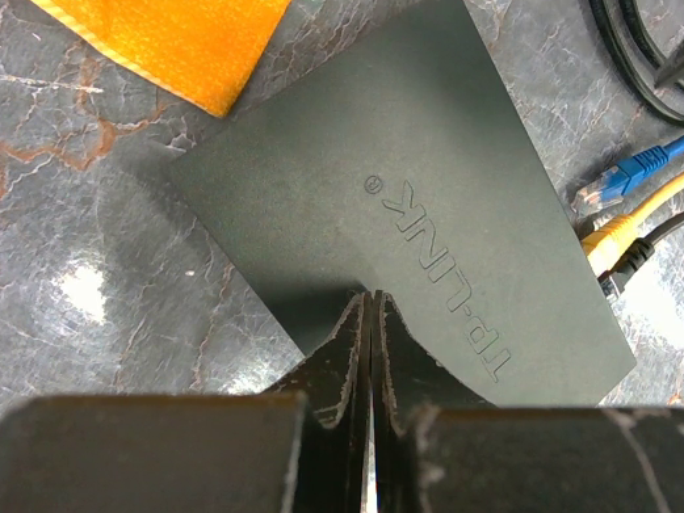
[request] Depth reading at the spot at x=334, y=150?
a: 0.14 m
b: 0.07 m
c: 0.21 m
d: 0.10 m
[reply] a
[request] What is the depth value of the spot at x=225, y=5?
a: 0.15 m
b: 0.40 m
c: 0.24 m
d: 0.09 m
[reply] a
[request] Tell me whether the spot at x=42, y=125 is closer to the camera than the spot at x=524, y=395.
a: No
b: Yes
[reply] b
